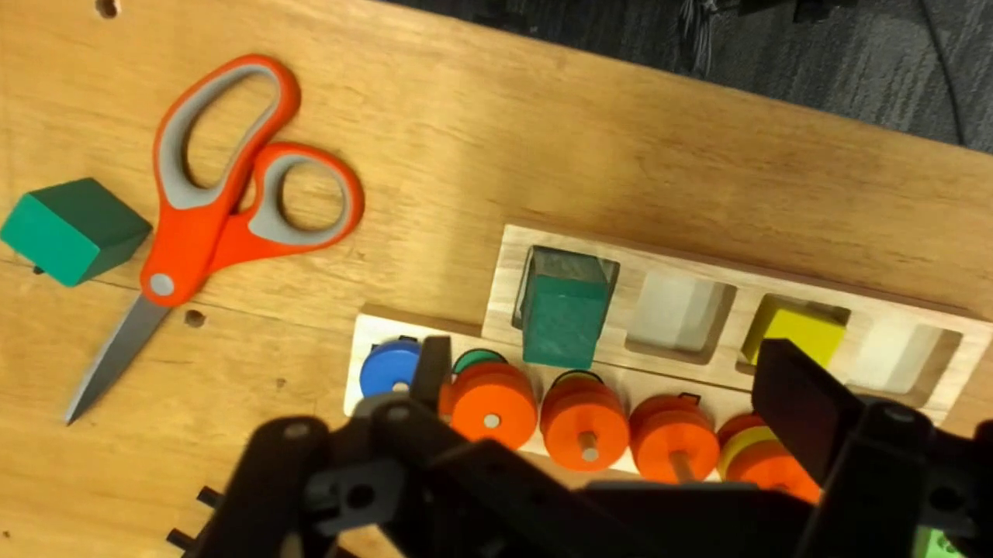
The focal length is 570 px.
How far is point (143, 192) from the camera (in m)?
0.239
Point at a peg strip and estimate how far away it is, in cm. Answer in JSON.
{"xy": [365, 332], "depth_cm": 24.6}
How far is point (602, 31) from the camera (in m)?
1.015
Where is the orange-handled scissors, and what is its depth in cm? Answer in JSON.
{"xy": [187, 239], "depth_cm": 23.6}
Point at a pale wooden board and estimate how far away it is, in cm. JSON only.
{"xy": [630, 298], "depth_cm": 23.7}
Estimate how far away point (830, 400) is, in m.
0.126
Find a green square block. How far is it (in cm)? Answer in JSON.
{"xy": [564, 321], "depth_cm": 20.6}
